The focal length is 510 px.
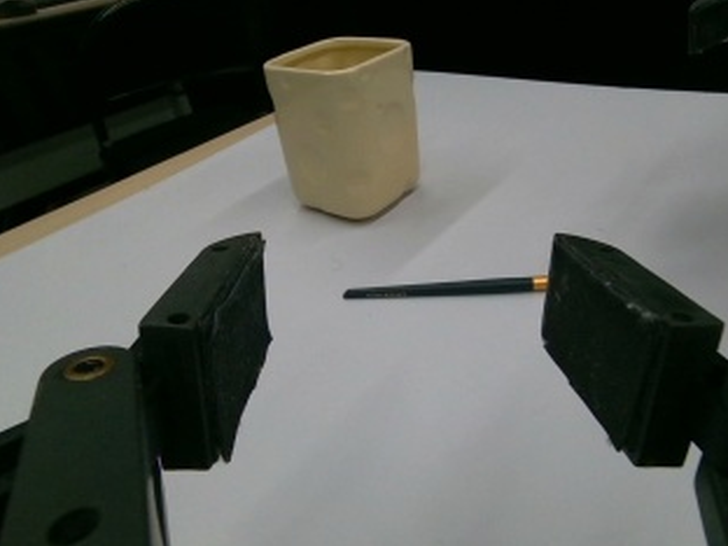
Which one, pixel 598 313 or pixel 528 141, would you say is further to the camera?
pixel 528 141

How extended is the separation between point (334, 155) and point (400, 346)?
142 mm

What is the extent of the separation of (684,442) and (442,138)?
0.435 meters

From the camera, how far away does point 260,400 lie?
248 millimetres

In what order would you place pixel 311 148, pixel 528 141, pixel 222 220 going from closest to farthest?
pixel 311 148
pixel 222 220
pixel 528 141

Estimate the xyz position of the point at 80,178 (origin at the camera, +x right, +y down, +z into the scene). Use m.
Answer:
(-0.920, -0.308, 1.657)

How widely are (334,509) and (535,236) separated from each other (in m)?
0.215

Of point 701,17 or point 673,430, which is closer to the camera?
point 673,430

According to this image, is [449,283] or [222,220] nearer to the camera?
[449,283]

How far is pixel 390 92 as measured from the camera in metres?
0.334

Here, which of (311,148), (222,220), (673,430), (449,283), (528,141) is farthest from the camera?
(528,141)

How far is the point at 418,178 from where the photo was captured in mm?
398

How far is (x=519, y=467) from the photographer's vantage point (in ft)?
0.656

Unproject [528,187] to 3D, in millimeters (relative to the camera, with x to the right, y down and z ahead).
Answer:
(125, -65, 381)

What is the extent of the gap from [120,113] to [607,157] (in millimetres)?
1617

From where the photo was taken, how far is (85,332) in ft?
1.022

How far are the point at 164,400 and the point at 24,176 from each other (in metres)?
1.794

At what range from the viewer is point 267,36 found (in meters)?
1.113

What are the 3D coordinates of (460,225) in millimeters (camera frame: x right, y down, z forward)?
(68, -33, 351)

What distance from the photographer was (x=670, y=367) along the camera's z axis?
0.240ft

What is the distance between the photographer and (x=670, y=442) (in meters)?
0.078

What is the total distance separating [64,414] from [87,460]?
10mm

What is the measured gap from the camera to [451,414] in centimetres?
22.6
